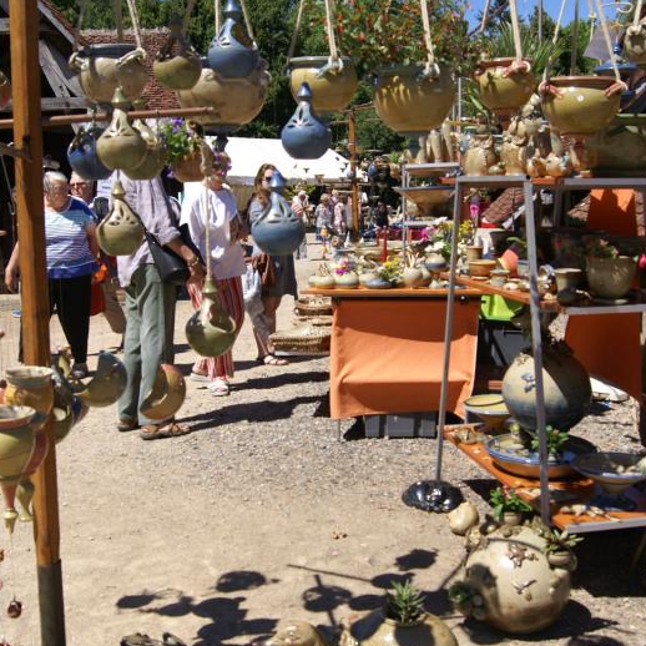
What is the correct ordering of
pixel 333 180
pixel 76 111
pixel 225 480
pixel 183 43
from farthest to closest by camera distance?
pixel 333 180, pixel 76 111, pixel 225 480, pixel 183 43

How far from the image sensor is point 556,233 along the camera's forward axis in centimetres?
334

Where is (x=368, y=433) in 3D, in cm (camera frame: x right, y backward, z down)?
(27, -501, 66)

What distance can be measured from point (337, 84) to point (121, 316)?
5.90 metres

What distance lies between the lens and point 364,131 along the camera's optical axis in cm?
3017

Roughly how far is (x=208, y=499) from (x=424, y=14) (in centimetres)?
277

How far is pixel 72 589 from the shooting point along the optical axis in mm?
3211

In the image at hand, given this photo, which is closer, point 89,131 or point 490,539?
point 89,131

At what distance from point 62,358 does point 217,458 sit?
8.82 feet

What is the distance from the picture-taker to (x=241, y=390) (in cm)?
623

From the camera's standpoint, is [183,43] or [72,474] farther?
[72,474]

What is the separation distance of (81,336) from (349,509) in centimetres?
233

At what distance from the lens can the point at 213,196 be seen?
16.1ft

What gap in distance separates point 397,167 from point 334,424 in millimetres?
2893

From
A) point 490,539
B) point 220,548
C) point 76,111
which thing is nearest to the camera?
point 490,539

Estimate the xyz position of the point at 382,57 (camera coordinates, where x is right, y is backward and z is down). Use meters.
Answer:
(0.17, -2.35, -0.75)

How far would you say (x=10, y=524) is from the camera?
1.89m

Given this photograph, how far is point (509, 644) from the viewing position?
2859 mm

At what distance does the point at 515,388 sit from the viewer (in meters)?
3.22

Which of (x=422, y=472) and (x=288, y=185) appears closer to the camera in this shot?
(x=288, y=185)

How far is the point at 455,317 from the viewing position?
4857 mm

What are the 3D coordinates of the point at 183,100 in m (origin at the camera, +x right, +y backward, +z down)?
(-0.37, -2.20, -0.59)

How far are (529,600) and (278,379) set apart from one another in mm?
3917
